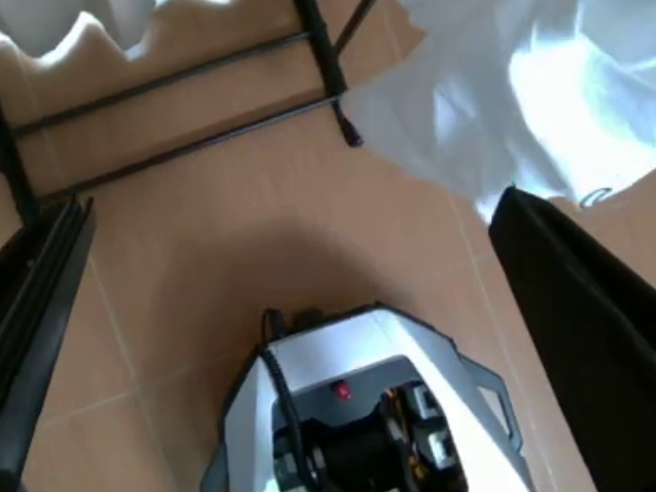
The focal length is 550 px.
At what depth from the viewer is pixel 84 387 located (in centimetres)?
115.7

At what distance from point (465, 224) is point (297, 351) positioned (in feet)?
1.870

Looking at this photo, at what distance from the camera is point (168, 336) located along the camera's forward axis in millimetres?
1201

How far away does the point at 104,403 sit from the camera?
1.167 meters

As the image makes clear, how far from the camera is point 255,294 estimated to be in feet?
4.084

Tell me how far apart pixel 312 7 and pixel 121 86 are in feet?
1.552

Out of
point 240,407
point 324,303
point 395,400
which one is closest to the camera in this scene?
point 240,407

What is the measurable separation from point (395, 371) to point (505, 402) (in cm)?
24.7

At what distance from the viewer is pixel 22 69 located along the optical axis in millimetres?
1132

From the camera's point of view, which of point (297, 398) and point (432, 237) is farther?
point (432, 237)

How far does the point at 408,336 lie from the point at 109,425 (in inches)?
26.85

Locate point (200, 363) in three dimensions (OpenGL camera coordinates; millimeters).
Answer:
(-290, -265, -1215)

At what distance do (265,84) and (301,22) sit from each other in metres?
0.170

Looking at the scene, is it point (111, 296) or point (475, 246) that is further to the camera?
point (475, 246)

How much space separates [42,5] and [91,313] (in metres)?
0.642

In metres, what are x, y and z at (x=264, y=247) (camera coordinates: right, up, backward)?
(-0.149, -0.003, -1.252)

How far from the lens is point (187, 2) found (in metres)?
1.216

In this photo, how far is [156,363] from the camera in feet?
3.918

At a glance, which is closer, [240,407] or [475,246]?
[240,407]

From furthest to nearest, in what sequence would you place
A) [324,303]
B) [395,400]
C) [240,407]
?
[324,303]
[395,400]
[240,407]

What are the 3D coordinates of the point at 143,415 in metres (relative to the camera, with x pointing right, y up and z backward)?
(-0.413, -0.379, -1.185)

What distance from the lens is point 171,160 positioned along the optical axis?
1.204 meters

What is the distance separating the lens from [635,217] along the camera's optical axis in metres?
1.448
